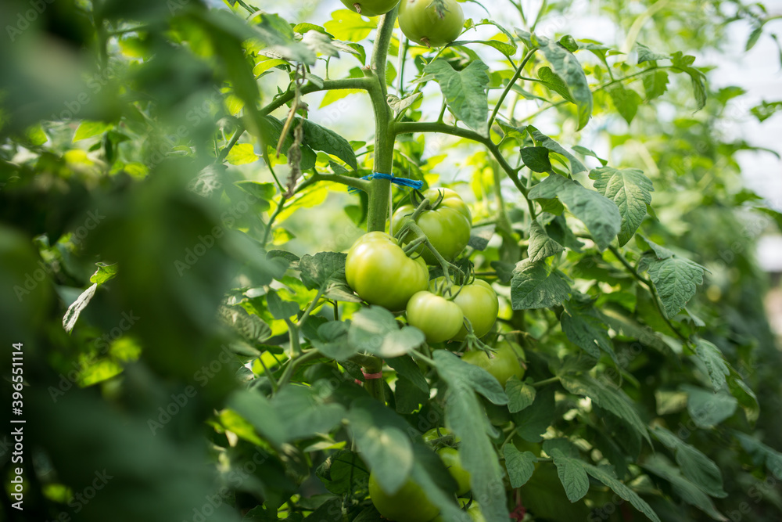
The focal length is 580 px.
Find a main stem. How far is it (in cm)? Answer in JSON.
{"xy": [380, 157], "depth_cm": 55.6}
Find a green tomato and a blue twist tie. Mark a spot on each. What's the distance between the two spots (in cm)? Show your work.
Green tomato: at (384, 271), depth ≈ 45.9 cm
Blue twist tie: at (392, 180), depth ≈ 55.8 cm
Difference in the image plane ≈ 8.7 cm
Depth difference = 55.8 − 45.9 = 9.9 cm
Straight-line distance = √(difference in the image plane² + depth difference²) = √(8.7² + 9.9²) = 13.2 cm
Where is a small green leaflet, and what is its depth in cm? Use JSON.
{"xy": [583, 207], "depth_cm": 46.1}
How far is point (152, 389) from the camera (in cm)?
28.7
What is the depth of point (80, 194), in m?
0.297
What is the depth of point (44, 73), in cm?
25.2
